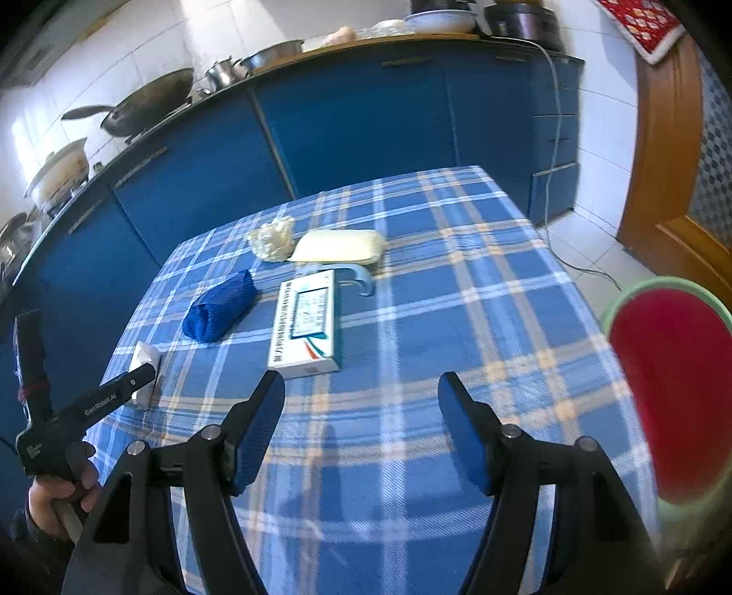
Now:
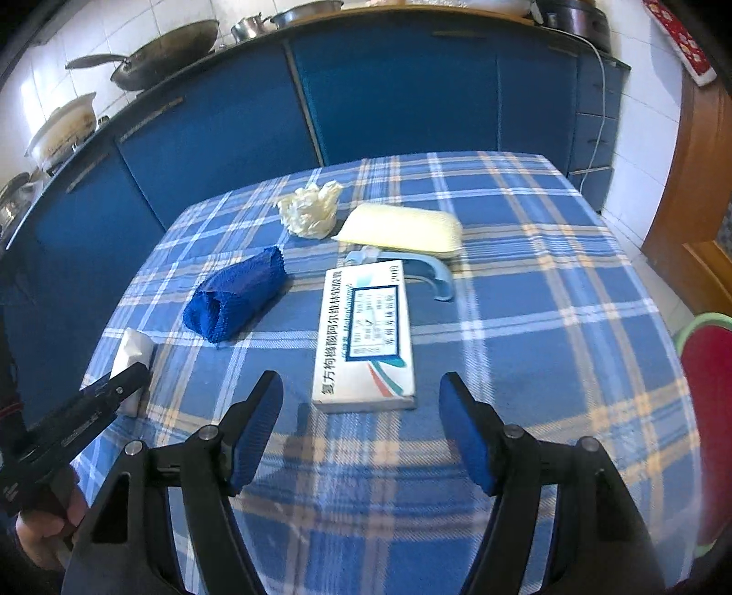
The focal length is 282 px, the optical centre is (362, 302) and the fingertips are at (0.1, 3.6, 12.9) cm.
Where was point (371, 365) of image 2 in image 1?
[306, 340]
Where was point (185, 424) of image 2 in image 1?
[185, 404]
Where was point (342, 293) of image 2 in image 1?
[291, 296]
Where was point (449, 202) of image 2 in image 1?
[383, 221]
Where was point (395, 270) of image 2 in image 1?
[327, 277]
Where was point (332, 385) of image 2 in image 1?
[281, 355]
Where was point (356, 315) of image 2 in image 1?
[298, 310]
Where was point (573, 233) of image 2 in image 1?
[489, 229]
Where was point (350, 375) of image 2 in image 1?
[292, 348]
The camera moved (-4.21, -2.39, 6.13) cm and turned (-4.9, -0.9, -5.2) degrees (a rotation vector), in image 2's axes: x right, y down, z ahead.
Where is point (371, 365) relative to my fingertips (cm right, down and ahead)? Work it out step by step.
Same point in image 1: (306, 340)
Lens distortion: small
With the camera's turn undone = (306, 340) rotated by (4.9, 0.9, 5.2) degrees = (309, 311)
Shift in x = 309 − 371 = -62 px
Pixels from centre = 309 − 362 = -53 px
Depth = (focal length × move right − pixels from centre × move ahead) ÷ shift = (282 × (-4.21) − (-53) × 6.13) ÷ (-62) = (-1187.22 − (-324.89)) ÷ (-62) = -862.33 ÷ (-62) = 13.9 cm
Right of the camera = (x − centre x) × depth ÷ focal length = (371 − 362) × 13.9 ÷ 282 = 0.4 cm
Down from the camera = (y − centre y) × depth ÷ focal length = (365 − 302) × 13.9 ÷ 282 = 3.1 cm
From the fingertips = (right, down, depth) − fingertips = (0.4, 3.1, 13.9) − (0.1, 3.6, 12.9) = (0.3, -0.5, 1.0) cm
Between the fingers? maybe
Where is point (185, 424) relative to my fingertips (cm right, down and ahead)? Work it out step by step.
Same point in image 1: (185, 404)
Lens distortion: too large to triangulate
Depth ≈ 14.9 cm
Right of the camera ≈ -11.9 cm
Down from the camera ≈ 8.2 cm
From the fingertips = (right, down, depth) − fingertips = (-11.9, 8.2, 14.9) − (0.1, 3.6, 12.9) = (-12.0, 4.6, 2.0) cm
Between the fingers? no
